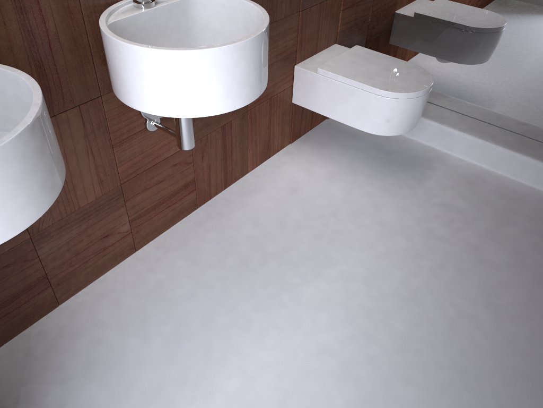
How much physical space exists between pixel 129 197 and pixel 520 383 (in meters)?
1.35

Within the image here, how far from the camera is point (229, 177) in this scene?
79.2 inches

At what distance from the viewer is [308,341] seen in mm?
1475

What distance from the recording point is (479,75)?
2.18 m

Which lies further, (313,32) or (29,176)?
(313,32)

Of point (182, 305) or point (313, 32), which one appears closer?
point (182, 305)

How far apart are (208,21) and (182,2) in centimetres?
9

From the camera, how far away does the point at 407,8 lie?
87.8 inches

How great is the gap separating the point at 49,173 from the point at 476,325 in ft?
4.45

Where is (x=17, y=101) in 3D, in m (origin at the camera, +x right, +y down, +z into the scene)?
(-0.52, -0.21, 0.96)

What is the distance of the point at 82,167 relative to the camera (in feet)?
4.51

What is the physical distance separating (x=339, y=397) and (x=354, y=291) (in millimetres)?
390

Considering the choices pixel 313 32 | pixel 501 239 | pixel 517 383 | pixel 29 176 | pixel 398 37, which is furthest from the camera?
pixel 398 37

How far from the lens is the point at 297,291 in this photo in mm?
1621

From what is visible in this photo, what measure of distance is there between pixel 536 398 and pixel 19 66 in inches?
64.5

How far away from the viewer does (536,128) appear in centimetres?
214

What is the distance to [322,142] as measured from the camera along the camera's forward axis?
2.33m

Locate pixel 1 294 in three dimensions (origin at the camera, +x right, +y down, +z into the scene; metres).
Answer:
(-0.77, 0.26, 1.34)

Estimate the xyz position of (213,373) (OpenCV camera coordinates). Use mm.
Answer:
(-171, 497, 1384)

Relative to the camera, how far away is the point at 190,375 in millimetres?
1375

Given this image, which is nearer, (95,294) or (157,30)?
(157,30)

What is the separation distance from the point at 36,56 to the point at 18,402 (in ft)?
3.04

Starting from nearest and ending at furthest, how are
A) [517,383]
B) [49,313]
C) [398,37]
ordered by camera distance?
1. [517,383]
2. [49,313]
3. [398,37]
